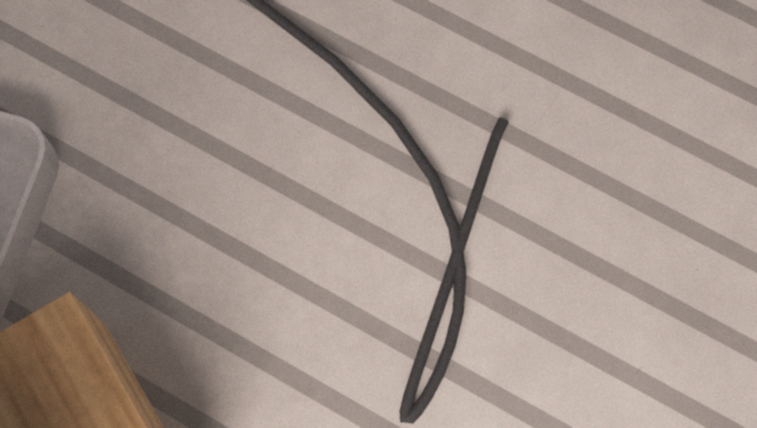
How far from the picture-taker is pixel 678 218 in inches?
20.89

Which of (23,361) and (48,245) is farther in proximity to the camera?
(48,245)

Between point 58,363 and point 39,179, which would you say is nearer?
point 58,363

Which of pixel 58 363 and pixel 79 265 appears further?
pixel 79 265

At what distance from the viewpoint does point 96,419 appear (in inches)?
17.46

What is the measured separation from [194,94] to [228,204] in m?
0.056

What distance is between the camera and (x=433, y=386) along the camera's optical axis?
19.81 inches

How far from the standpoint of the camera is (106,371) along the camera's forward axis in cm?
44.9

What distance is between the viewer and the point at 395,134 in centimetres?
54.3

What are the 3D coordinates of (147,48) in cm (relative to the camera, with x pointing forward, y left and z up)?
(55.6, 10.8, 7.8)

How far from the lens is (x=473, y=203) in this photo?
52.7 cm

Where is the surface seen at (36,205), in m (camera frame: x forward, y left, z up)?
(0.521, 0.151, 0.004)

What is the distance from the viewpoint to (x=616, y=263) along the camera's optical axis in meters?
0.525

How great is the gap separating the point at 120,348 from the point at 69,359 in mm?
64

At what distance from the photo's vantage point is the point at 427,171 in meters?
0.532

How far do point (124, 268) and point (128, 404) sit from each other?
3.71 inches

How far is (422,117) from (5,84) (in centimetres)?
19.5

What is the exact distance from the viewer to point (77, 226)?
0.530 metres

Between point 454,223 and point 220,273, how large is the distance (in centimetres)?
10.6

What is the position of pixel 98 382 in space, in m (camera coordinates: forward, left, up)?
(0.447, 0.106, -0.064)

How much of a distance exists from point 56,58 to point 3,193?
7.0cm
